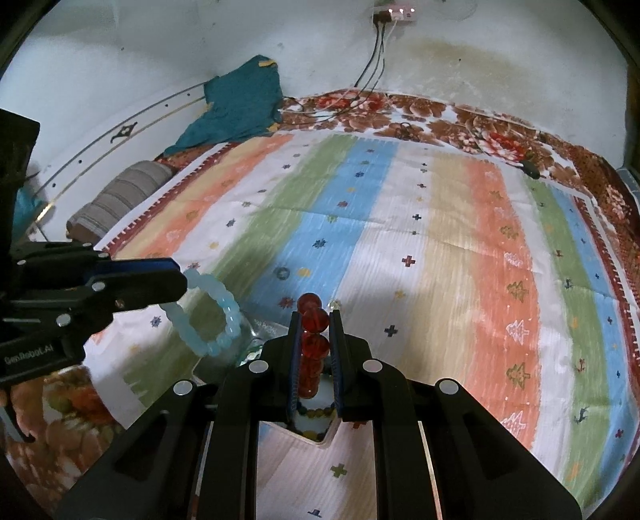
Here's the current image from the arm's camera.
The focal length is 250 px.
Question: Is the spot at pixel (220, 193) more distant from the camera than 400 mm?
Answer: Yep.

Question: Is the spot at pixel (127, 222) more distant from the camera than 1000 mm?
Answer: Nope.

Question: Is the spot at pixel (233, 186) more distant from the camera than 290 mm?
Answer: Yep.

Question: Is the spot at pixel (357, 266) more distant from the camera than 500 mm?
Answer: Nope.

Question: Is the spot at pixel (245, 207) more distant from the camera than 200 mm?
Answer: Yep.

